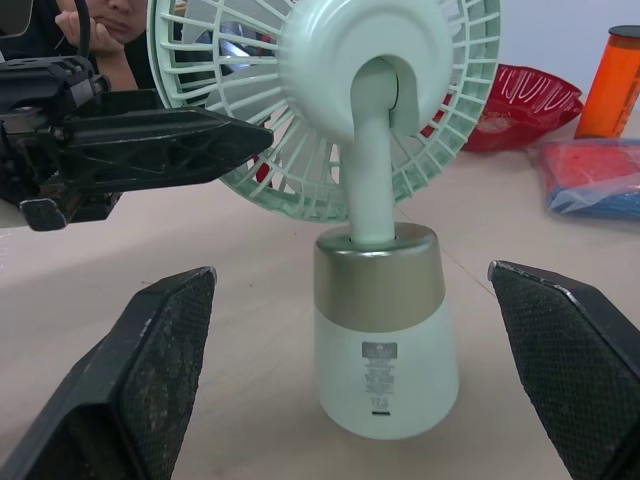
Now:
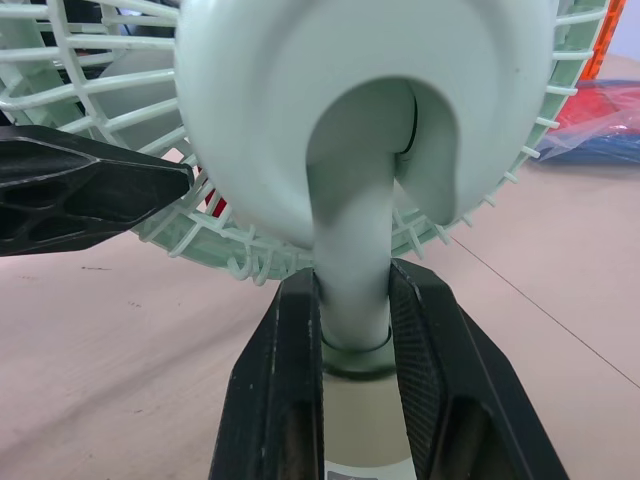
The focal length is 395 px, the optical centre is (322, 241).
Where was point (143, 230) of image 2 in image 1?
moved
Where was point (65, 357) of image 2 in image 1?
hidden
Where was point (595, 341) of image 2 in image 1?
hidden
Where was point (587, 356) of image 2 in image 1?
hidden
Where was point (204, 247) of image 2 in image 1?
moved
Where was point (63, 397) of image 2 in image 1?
hidden
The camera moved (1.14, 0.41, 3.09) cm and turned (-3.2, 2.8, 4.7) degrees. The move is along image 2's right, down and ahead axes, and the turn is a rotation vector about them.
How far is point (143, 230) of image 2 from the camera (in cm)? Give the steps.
In image 1: it moved, so can't triangulate
Estimated depth ≈ 9.9 cm
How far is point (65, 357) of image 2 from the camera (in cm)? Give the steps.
In image 1: hidden, so can't triangulate
Estimated depth ≈ 24.4 cm
